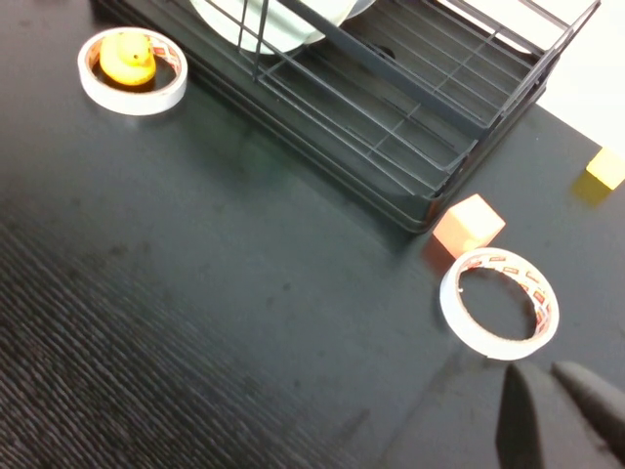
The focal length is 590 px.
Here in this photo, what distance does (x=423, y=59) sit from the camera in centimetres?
64.0

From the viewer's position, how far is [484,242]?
51.7 centimetres

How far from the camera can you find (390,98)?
23.80 inches

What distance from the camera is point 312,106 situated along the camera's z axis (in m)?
0.555

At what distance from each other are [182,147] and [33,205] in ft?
0.426

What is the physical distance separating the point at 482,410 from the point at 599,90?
1.322ft

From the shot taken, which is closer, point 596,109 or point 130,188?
point 130,188

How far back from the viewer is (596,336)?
0.513m

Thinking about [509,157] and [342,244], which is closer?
[342,244]

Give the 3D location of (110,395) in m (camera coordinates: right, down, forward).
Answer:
(-0.133, 0.098, 0.396)

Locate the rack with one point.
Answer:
(419, 107)

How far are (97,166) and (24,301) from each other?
0.422 feet

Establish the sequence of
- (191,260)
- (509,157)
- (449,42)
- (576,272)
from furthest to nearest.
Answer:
1. (449,42)
2. (509,157)
3. (576,272)
4. (191,260)

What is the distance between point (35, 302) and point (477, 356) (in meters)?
0.333

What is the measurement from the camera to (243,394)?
1.362 ft

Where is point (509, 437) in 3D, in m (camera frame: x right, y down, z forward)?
(0.037, 0.035, 0.111)

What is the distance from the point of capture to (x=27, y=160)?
0.477 m

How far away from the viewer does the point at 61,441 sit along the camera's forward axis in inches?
14.77
